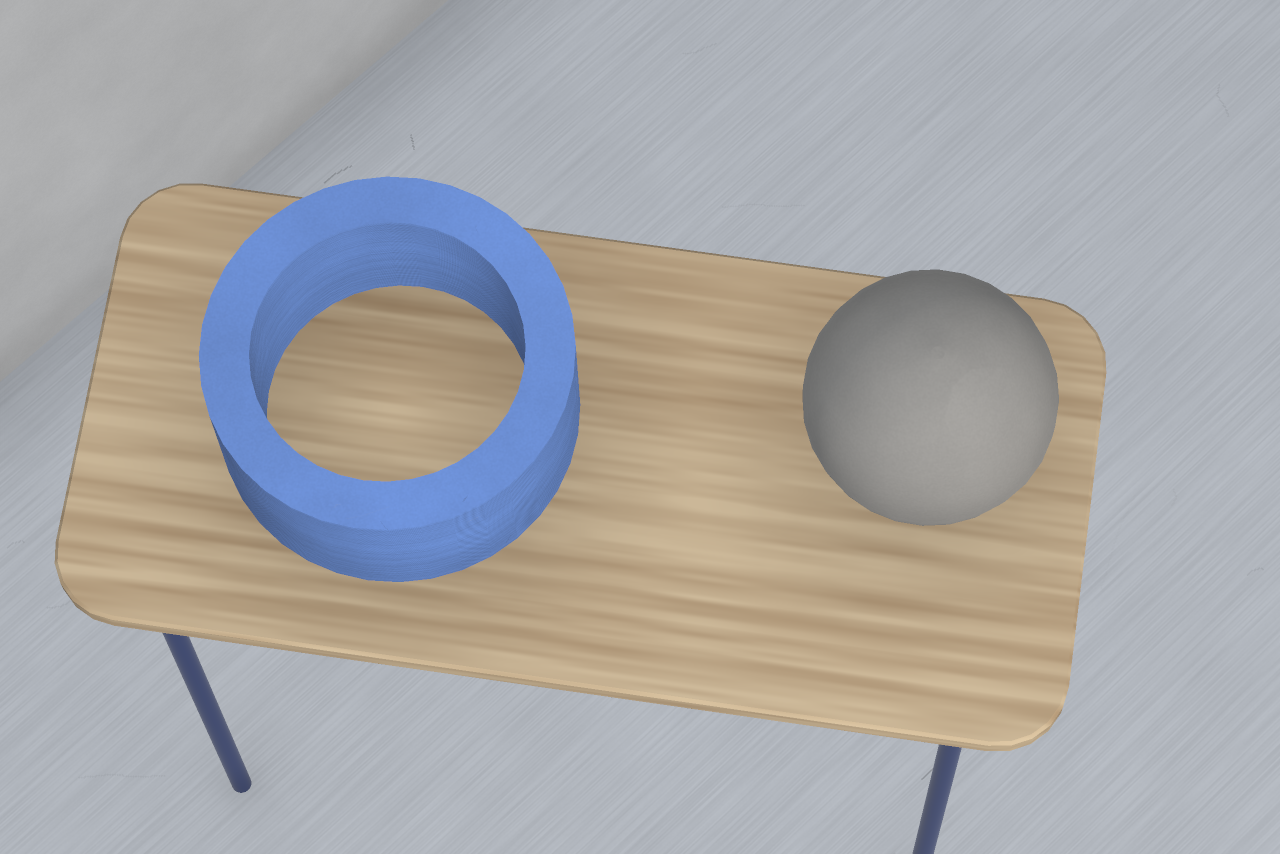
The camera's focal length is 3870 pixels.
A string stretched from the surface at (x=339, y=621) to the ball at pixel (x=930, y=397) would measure eighteen centimetres.
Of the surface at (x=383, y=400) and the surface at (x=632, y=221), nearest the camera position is the surface at (x=383, y=400).
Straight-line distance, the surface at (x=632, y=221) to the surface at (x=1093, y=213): sixteen centimetres.
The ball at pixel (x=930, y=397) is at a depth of one hundred three centimetres.
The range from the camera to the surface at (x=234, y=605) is one hundred nine centimetres.
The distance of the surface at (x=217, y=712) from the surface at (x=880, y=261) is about thirty-one centimetres.
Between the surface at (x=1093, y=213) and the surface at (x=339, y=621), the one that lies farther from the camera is the surface at (x=1093, y=213).
